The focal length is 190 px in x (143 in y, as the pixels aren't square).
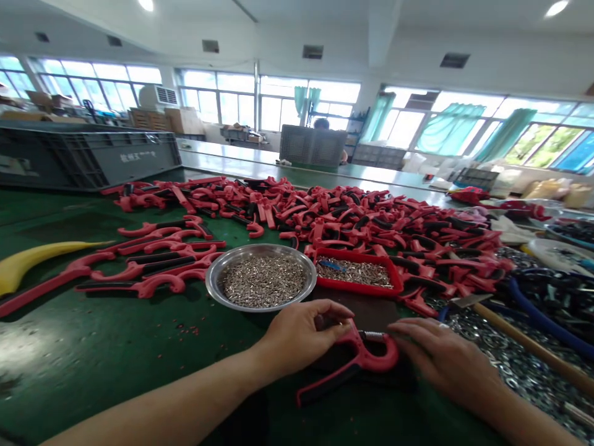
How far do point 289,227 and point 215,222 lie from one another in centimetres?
22.0

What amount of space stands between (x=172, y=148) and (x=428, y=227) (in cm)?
128.1

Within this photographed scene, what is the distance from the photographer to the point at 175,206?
26.11 inches

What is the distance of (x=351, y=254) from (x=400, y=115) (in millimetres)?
6292

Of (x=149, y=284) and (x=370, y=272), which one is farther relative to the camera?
(x=370, y=272)

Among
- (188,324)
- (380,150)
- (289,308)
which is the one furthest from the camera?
(380,150)

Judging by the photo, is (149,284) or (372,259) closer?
(149,284)

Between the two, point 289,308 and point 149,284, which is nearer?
point 289,308

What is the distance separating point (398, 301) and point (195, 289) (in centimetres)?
37.7

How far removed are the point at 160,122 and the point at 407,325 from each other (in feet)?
24.123

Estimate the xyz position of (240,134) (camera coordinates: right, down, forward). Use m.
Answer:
(-1.618, -3.417, 5.759)

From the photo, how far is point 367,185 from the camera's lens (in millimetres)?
5429

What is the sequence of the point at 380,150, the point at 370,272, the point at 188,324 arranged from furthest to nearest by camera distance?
the point at 380,150 > the point at 370,272 > the point at 188,324

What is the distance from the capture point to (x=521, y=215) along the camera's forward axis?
91.8 centimetres

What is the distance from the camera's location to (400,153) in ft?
17.174

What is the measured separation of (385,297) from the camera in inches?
13.86

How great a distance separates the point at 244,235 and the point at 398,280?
1.298ft

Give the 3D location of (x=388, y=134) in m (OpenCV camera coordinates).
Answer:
(2.513, -3.199, 5.202)

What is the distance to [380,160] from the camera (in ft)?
16.835

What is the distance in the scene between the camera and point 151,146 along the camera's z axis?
34.88 inches

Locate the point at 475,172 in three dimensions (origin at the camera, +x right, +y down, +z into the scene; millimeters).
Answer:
(4597, -1715, 4726)

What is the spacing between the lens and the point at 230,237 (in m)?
0.520

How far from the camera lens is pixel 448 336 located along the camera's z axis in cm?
21.1
